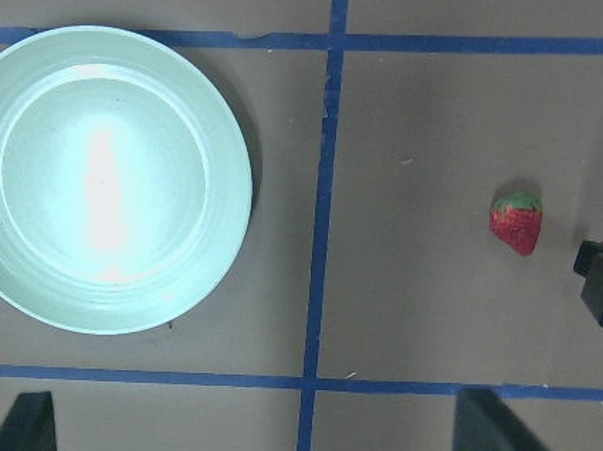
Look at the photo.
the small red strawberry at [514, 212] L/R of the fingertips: right
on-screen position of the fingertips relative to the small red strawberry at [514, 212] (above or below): below
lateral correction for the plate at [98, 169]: left: 3.5in
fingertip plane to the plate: 11.2in
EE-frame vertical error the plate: up: 1.1in
